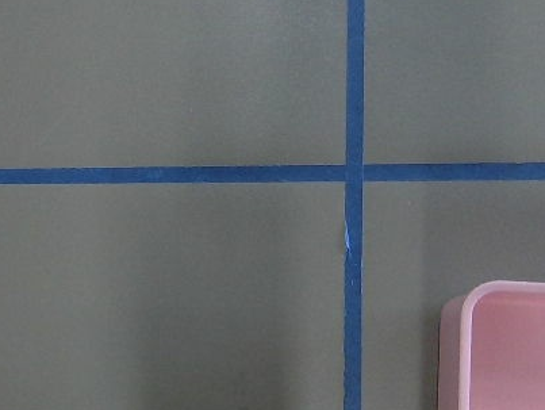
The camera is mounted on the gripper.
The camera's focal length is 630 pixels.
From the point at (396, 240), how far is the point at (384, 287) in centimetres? approx 2.8 centimetres
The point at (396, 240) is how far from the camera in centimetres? The camera is 36.5 centimetres from the point at (396, 240).
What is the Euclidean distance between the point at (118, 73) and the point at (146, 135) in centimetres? ~4.5 centimetres
